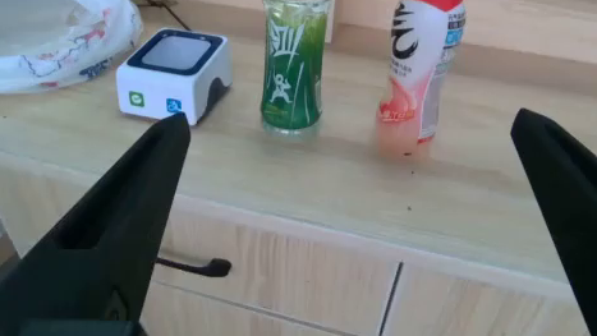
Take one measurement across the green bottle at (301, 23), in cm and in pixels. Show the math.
Physical size ≈ 5.7 cm
Edge pixels: (266, 23), (327, 24)
Size in the image = √((327 - 266)² + (24 - 23)²) = 61 px
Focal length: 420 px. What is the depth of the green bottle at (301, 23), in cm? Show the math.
Distance from the camera = focal length · physical size / size in the image = 420 · 5.7 / 61 = 39.2 cm
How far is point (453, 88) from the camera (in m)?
0.599
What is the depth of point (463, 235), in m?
0.399
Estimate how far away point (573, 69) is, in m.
0.672
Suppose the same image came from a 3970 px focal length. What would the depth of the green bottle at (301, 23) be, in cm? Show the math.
Distance from the camera = focal length · physical size / size in the image = 3970 · 5.7 / 61 = 371.0 cm
